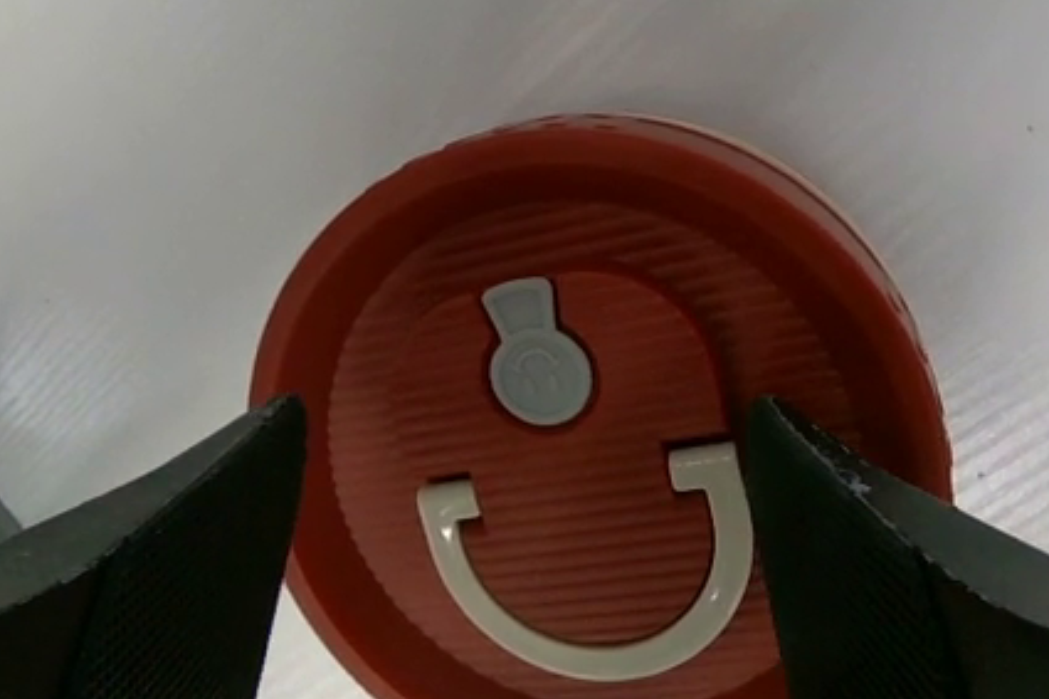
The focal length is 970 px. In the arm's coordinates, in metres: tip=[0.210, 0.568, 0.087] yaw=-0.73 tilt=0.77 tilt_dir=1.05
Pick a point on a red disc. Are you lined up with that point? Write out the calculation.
Red disc: pixel (709, 287)
Where the gripper would land if lowered straight down: (541, 381)
Gap right in the image ≈ 0.028 m
Gap up in the image ≈ 0.017 m
Image right, in the arm's axes = (cos(yaw), sin(yaw)) = (cos(-0.73), sin(-0.73)) = (0.745, -0.667)
Image up, in the arm's axes = (-sin(yaw), cos(yaw)) = (0.667, 0.745)
Move = gap right × image right + gap up × image up = 0.028 × (0.745, -0.667) + 0.017 × (0.667, 0.745) = (0.032, -0.006) m
New position = tip + move = (0.210, 0.568) + (0.032, -0.006) = (0.242, 0.562) m
Length of the move = √(0.032² + (-0.006)²) = 0.033 m
Lined up (within 0.02 m)? 0.033 ≥ 0.02, so no
